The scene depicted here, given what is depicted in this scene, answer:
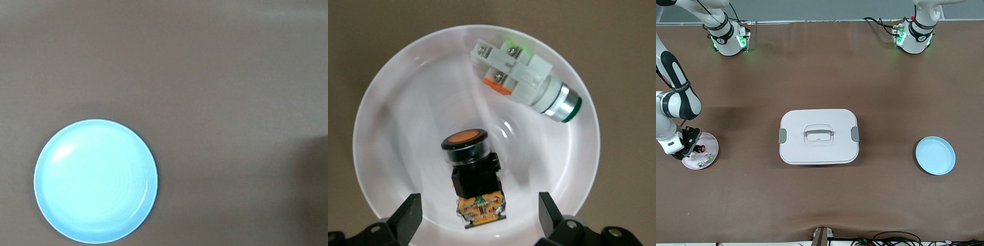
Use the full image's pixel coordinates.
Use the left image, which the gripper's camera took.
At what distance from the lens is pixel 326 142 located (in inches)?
25.63

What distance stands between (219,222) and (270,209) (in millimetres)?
84

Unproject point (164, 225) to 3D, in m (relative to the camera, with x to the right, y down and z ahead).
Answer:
(-0.001, 0.158, 0.600)

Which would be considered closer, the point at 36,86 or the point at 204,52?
the point at 36,86

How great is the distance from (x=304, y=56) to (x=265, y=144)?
15.8 cm

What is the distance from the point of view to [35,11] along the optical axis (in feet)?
1.971

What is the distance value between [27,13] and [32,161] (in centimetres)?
23.8

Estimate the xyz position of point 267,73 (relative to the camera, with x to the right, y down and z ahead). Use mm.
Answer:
(164, -80, 647)

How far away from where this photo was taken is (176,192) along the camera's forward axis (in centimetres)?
60.7

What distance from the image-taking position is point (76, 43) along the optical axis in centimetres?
60.5

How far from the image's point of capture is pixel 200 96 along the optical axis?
2.058 feet

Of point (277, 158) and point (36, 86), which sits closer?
point (36, 86)

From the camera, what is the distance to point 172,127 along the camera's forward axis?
616mm

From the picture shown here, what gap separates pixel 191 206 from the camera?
0.609m

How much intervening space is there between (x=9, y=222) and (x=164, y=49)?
0.363 metres

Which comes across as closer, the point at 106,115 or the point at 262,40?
the point at 106,115

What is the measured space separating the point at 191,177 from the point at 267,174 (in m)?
0.120

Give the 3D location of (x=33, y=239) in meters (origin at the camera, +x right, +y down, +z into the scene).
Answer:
(-0.199, 0.178, 0.567)

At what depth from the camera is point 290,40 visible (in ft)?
2.161

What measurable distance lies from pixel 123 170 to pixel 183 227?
0.129 meters

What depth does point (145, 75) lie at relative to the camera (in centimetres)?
61.7
